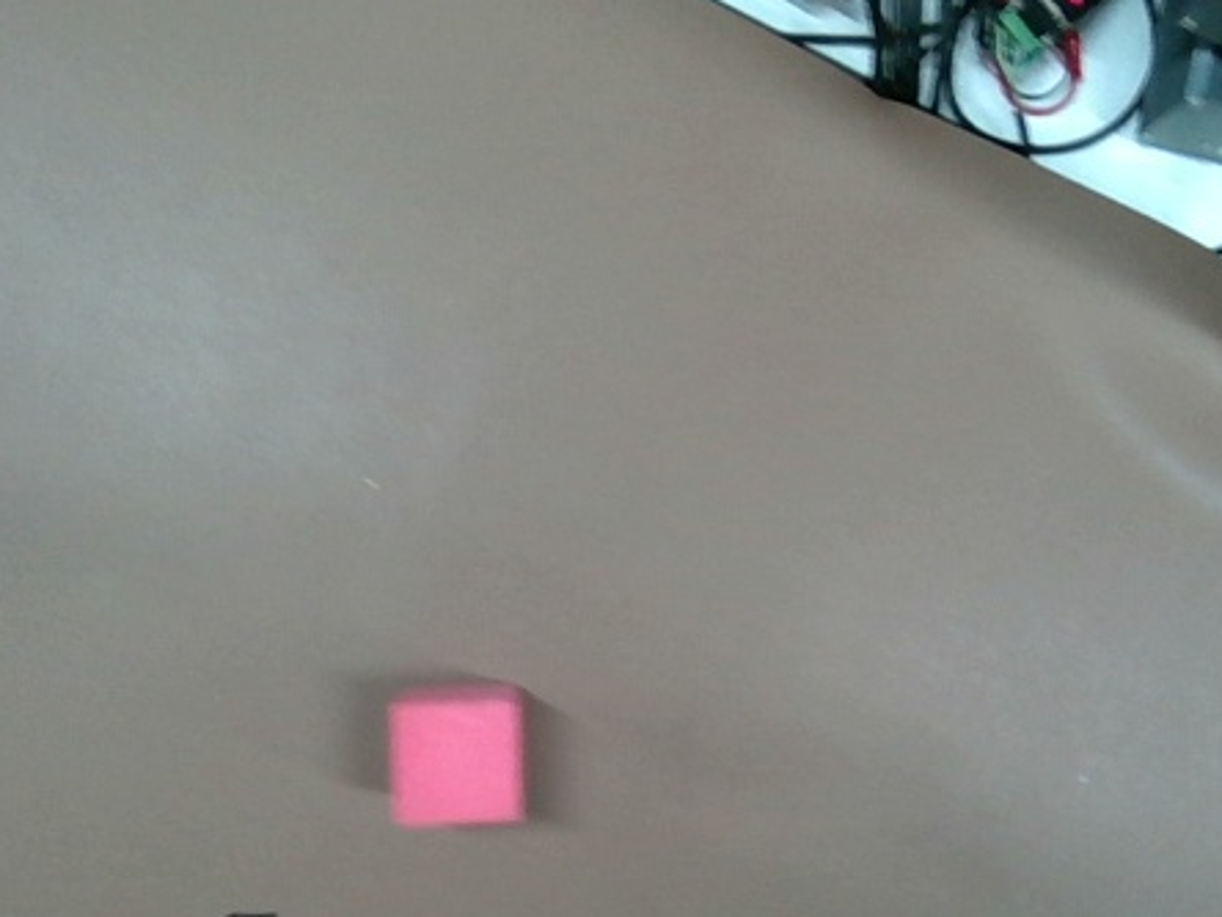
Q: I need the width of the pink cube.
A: Roughly 2.5 inches
